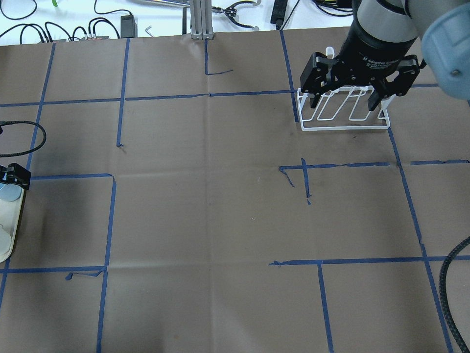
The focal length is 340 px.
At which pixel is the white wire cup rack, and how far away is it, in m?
(344, 109), 0.935 m
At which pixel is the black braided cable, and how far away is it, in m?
(458, 251), 0.336 m
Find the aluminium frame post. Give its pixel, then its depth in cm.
(201, 27), 102.9 cm
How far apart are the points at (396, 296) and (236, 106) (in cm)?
60.0
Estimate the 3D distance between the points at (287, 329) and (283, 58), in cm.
74.7
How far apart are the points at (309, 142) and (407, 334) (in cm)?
48.0
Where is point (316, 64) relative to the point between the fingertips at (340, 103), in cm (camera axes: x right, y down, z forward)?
-7.1, -3.4, -9.0
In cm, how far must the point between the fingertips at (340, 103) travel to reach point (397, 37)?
18.7
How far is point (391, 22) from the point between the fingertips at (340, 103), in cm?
20.4
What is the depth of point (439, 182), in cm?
83.6
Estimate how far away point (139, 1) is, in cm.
126.2
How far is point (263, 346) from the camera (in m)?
0.711
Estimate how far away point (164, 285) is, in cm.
77.2
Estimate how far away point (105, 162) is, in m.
0.910
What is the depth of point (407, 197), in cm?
82.9
